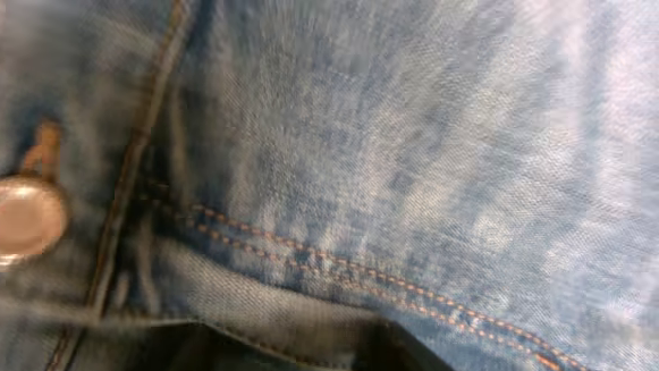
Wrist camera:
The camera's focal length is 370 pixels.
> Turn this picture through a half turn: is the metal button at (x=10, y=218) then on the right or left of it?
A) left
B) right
B
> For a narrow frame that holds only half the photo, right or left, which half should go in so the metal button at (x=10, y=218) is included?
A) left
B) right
A
